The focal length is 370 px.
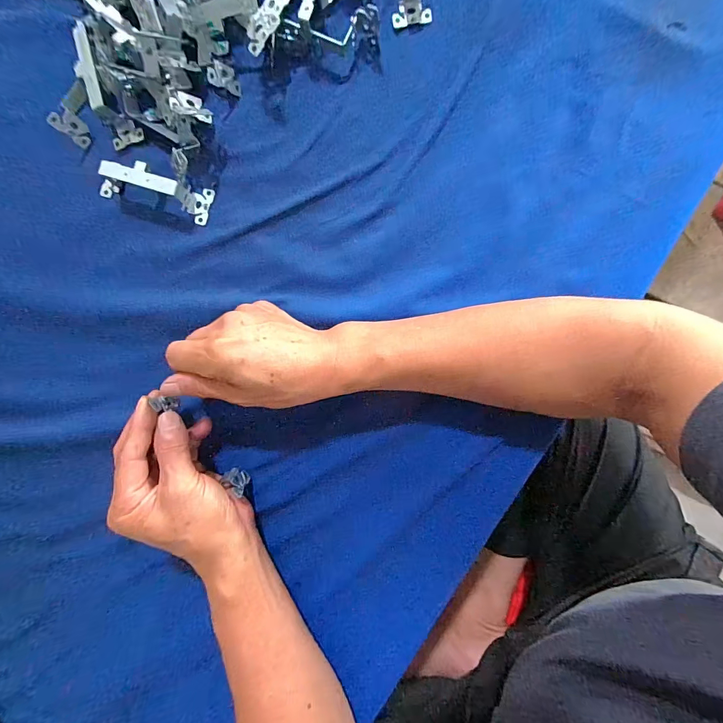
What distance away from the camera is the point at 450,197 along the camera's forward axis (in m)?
0.31

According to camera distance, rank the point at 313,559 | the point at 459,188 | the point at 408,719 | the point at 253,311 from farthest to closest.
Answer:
1. the point at 408,719
2. the point at 313,559
3. the point at 459,188
4. the point at 253,311

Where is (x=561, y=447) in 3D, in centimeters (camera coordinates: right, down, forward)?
(22.2, 9.6, 40.8)

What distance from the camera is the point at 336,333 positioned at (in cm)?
28.7

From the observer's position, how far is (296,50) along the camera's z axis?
313 mm

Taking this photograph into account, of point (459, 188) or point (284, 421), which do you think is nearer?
point (459, 188)

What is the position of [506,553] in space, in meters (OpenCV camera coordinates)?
(0.182, 0.241, 0.461)

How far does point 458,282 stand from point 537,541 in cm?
33.5

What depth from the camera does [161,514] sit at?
263 mm

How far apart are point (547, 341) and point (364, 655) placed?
12.51 inches

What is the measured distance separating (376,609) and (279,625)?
0.09m

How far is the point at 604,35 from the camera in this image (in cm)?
29.9

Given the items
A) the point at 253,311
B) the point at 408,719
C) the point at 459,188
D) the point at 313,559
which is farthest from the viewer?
the point at 408,719

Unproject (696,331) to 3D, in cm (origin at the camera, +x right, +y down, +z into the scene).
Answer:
(20.1, -1.8, 22.0)

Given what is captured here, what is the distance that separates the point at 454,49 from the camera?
308 millimetres

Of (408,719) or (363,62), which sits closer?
(363,62)

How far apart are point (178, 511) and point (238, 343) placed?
0.425ft

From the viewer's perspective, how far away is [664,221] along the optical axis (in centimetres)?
29.5

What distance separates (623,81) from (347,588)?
495 mm

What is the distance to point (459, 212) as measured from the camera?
1.020 feet

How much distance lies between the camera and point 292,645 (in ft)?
0.98

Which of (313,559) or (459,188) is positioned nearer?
(459,188)

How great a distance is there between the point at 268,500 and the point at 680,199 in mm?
431
